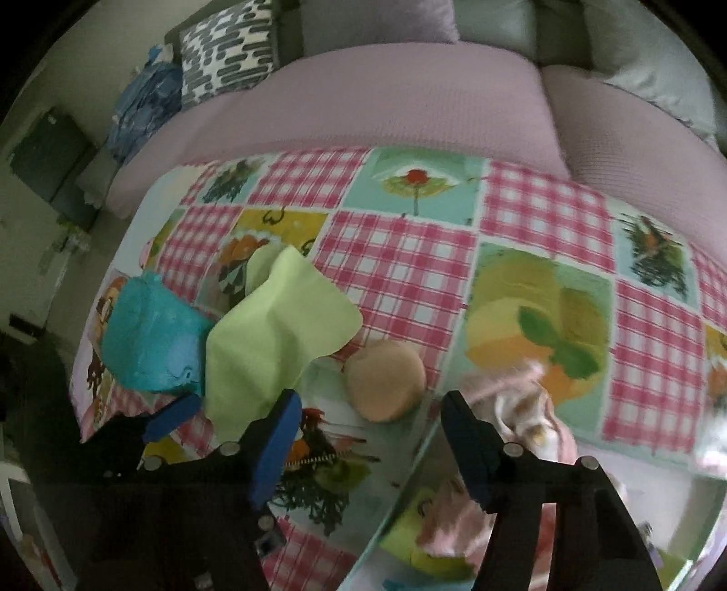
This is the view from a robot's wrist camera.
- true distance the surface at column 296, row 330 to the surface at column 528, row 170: 24.5 cm.
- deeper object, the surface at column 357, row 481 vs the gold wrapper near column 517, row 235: Not in the image.
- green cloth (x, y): column 272, row 336
